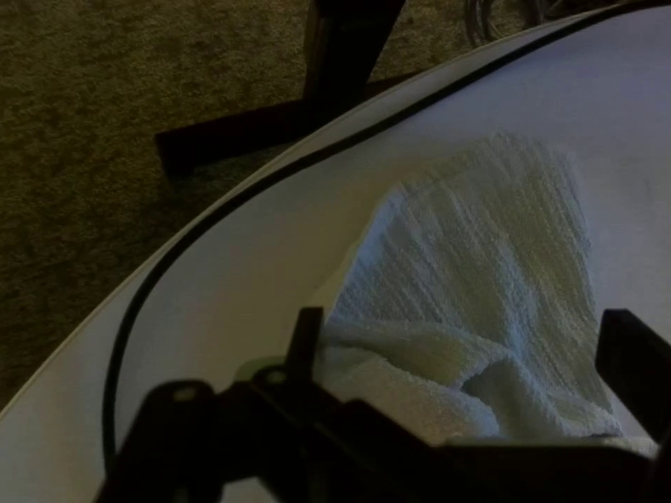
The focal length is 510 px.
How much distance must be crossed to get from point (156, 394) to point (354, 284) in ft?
0.593

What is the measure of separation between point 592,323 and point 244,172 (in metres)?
0.806

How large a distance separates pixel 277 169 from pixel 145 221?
0.775 m

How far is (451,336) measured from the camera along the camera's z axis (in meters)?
0.275

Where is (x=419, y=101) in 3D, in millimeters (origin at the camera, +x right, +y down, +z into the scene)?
(50, -88, 300)

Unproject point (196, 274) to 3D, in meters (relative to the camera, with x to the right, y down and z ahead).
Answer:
(-0.076, 0.013, 0.288)

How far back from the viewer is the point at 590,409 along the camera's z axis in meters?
0.295

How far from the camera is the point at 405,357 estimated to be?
10.81 inches

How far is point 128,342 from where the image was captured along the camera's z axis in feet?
0.928

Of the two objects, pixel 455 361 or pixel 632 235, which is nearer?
pixel 455 361

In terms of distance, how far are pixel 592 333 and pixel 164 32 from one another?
987 millimetres

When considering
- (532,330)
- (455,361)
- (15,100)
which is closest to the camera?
(455,361)

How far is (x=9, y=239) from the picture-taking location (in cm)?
97.4

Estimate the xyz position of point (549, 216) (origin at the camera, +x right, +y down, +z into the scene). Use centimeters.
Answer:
(12.8, -2.1, 30.0)

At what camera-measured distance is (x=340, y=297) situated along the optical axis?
28.1 centimetres

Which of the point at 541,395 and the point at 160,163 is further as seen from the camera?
the point at 160,163

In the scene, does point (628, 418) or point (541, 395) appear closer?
point (541, 395)

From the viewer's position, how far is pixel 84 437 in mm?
279

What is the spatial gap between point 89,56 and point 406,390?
99.7cm

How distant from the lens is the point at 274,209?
11.60 inches

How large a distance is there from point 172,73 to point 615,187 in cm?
90.5

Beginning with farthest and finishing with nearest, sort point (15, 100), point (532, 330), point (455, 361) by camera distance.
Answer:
point (15, 100), point (532, 330), point (455, 361)

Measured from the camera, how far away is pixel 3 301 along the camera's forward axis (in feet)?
3.179
